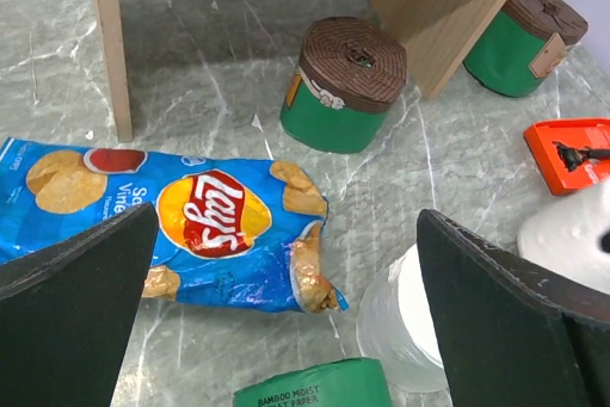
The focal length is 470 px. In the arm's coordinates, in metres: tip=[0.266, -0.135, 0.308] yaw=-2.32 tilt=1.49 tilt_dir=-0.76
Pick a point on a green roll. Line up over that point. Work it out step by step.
Green roll: at (332, 404)
Where the gripper would land: (207, 382)
Gap right in the picture ≈ 0.074 m
Gap up in the picture ≈ -0.027 m
Picture right, in the arm's axes = (cos(yaw), sin(yaw)) = (cos(-2.32), sin(-2.32)) = (-0.681, -0.732)
Picture up, in the arm's axes = (-sin(yaw), cos(yaw)) = (0.732, -0.681)
Move = gap right × picture right + gap up × picture up = 0.074 × (-0.681, -0.732) + (-0.027) × (0.732, -0.681) = (-0.070, -0.036) m
Goal = tip + move = (0.266, -0.135) + (-0.070, -0.036) = (0.196, -0.171) m
Length of the move = √((-0.070)² + (-0.036)²) = 0.079 m
Already lined up (within 0.02 m)? 0.079 ≥ 0.02, so no
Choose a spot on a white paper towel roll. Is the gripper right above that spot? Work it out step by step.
White paper towel roll: at (560, 238)
Where the gripper would land: (207, 382)
Gap right in the picture ≈ 0.302 m
Gap up in the picture ≈ 0.124 m
Picture right, in the arm's axes = (cos(yaw), sin(yaw)) = (cos(-2.32), sin(-2.32)) = (-0.681, -0.732)
Picture up, in the arm's axes = (-sin(yaw), cos(yaw)) = (0.732, -0.681)
Move = gap right × picture right + gap up × picture up = 0.302 × (-0.681, -0.732) + 0.124 × (0.732, -0.681) = (-0.115, -0.306) m
Goal = tip + move = (0.266, -0.135) + (-0.115, -0.306) = (0.151, -0.441) m
Length of the move = √((-0.115)² + (-0.306)²) = 0.327 m
Lined up (within 0.02 m)? 0.327 ≥ 0.02, so no
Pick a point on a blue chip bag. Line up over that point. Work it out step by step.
Blue chip bag: at (241, 222)
Where the gripper would land: (207, 382)
Gap right in the picture ≈ 0.008 m
Gap up in the picture ≈ 0.114 m
Picture right, in the arm's axes = (cos(yaw), sin(yaw)) = (cos(-2.32), sin(-2.32)) = (-0.681, -0.732)
Picture up, in the arm's axes = (-sin(yaw), cos(yaw)) = (0.732, -0.681)
Move = gap right × picture right + gap up × picture up = 0.008 × (-0.681, -0.732) + 0.114 × (0.732, -0.681) = (0.078, -0.083) m
Goal = tip + move = (0.266, -0.135) + (0.078, -0.083) = (0.344, -0.218) m
Length of the move = √(0.078² + (-0.083)²) = 0.114 m
Already lined up (within 0.02 m)? 0.114 ≥ 0.02, so no
